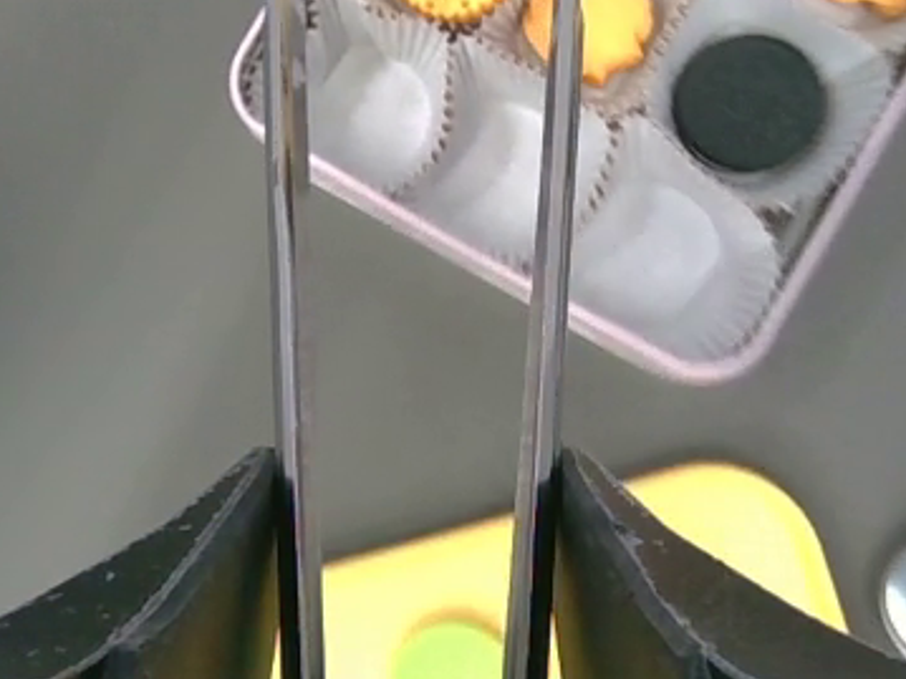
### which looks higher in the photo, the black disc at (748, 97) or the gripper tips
In the photo, the black disc at (748, 97) appears higher than the gripper tips.

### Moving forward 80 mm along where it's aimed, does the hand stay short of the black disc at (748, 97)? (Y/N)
Y.

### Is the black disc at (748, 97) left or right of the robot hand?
Pretty sure it's right.

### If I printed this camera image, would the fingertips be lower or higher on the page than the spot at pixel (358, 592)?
The fingertips are higher in the camera image.

